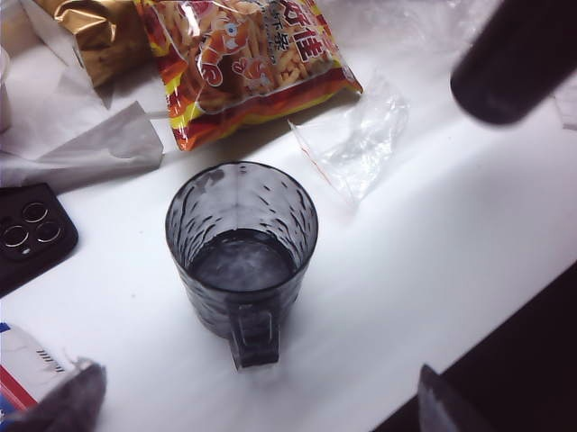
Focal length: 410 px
Question: To slide the cup at column 242, row 243 away from the phone at column 32, row 234, which way do I push it, right or left, from the camera's view?
(A) right
(B) left
Answer: A

Question: If I widen the canvas only on the side where the phone at column 32, row 234 lies relative to the gripper, do I extend the right or left edge?
(A) left
(B) right
Answer: A

